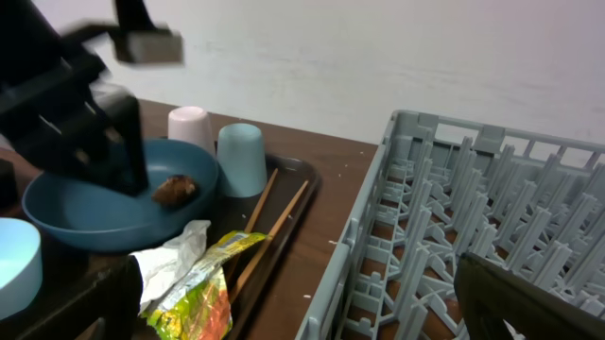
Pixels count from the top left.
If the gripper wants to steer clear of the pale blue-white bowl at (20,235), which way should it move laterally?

Right.

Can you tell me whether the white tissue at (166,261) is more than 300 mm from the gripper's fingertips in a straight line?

No.

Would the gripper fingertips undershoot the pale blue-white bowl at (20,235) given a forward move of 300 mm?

No.

